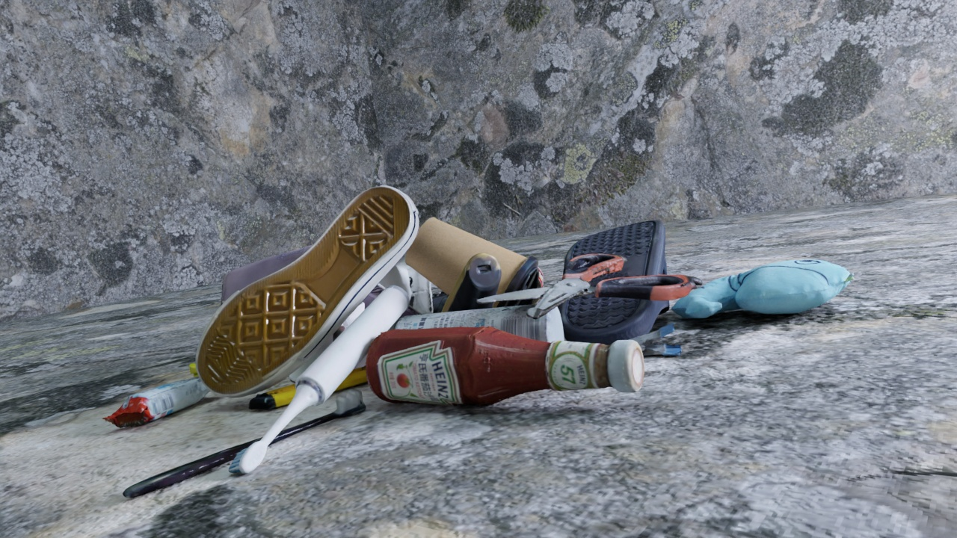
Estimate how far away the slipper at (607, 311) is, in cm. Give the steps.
Edges: (611, 228), (611, 342)
True span parallel to the image plane ≈ 12.0 cm
Span in the image = 342 - 228 = 114 px
Focal length ≈ 690 px
Distance from the camera = focal length · true span / span in the image = 690 · 12.0 / 114 = 72.6 cm
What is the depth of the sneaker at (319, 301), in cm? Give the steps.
Edges: (200, 378), (416, 209)
True span parallel to the image plane ≈ 25.0 cm
Span in the image = √((416 - 200)² + (378 - 209)²) = 274 px
Distance from the camera = focal length · true span / span in the image = 690 · 25.0 / 274 = 63.0 cm
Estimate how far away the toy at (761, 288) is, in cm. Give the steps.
Edges: (678, 299), (846, 285)
True span parallel to the image plane ≈ 16.6 cm
Span in the image = √((846 - 678)² + (299 - 285)²) = 169 px
Distance from the camera = focal length · true span / span in the image = 690 · 16.6 / 169 = 67.8 cm
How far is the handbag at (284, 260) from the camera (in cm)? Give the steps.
Edges: (220, 299), (416, 313)
True span parallel to the image plane ≈ 22.6 cm
Span in the image = √((416 - 220)² + (313 - 299)²) = 196 px
Distance from the camera = focal length · true span / span in the image = 690 · 22.6 / 196 = 79.6 cm
